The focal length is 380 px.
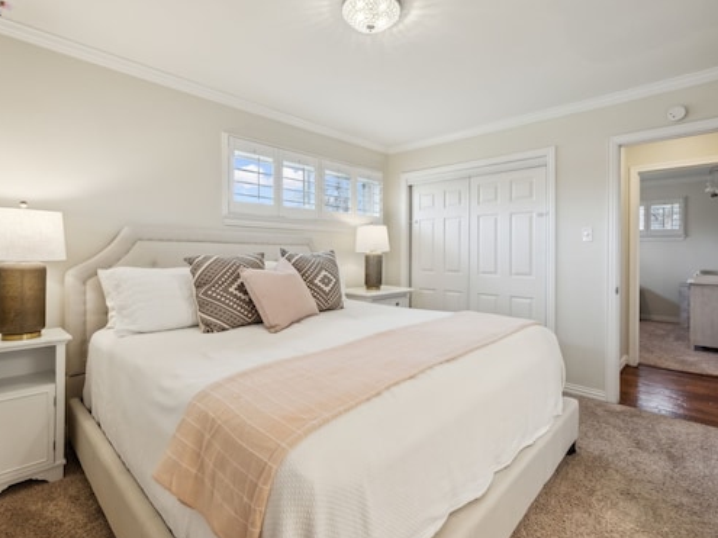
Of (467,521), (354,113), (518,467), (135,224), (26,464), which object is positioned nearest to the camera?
(467,521)

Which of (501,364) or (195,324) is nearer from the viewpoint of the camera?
(501,364)

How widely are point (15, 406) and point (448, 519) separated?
203cm

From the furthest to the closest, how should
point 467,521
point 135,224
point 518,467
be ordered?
point 135,224 > point 518,467 > point 467,521

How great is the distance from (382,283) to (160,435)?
344cm

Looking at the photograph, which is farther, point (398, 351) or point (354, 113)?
point (354, 113)

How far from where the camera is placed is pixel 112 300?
2.16 metres

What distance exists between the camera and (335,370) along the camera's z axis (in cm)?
138

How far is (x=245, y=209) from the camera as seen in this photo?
10.5 feet

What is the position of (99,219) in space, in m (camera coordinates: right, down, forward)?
(-1.66, -0.32, 2.46)

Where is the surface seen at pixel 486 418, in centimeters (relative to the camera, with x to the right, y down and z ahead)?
(46, 54, 140)

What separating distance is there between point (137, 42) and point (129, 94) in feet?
1.29

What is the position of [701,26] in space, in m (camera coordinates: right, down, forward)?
(1.90, -1.34, 2.09)

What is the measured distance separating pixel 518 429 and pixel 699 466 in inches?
54.6

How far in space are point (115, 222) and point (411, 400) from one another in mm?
2314

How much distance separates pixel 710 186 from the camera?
5227mm

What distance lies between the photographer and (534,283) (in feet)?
11.6

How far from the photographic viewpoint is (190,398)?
4.05 feet

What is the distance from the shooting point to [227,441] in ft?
3.35

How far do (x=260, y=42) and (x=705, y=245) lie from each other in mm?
7059

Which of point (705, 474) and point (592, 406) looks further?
point (592, 406)

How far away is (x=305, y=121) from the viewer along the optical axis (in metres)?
3.59

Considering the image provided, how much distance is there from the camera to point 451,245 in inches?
163
